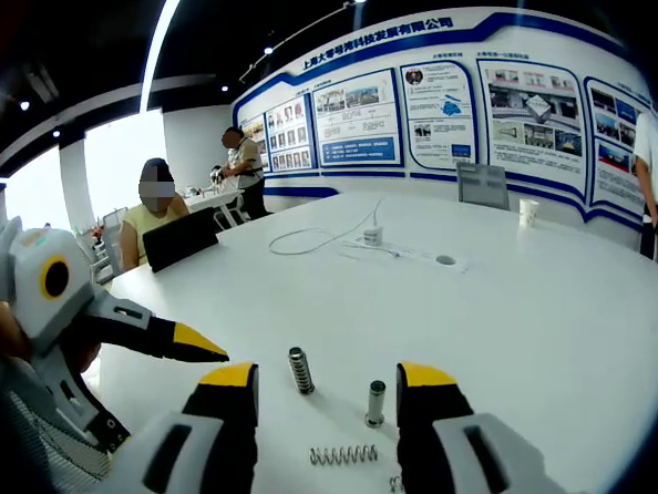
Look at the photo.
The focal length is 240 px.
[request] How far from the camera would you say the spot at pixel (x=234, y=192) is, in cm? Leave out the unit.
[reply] 213.6
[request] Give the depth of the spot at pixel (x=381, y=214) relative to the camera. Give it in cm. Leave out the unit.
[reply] 75.6
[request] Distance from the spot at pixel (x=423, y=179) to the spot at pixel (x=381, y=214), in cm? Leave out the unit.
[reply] 161.1
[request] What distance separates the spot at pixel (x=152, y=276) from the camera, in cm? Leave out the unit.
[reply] 48.3
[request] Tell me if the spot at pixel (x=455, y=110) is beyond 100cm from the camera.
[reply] yep
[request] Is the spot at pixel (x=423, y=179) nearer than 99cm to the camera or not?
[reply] nope
